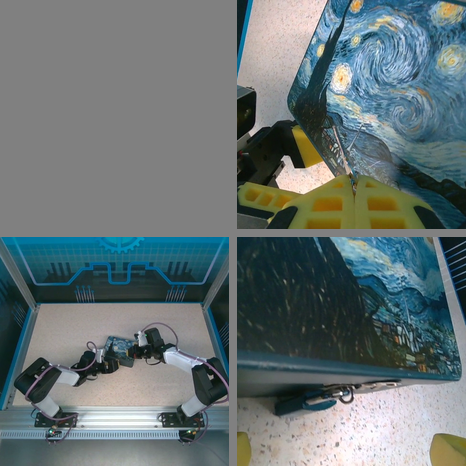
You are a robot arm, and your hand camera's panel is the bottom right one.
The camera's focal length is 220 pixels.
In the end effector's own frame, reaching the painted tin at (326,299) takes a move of 0.4 centimeters left, 6.2 centimeters up and 0.6 centimeters back.
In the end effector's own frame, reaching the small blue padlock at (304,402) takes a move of 1.7 centimeters left, 0.9 centimeters up and 1.7 centimeters forward.
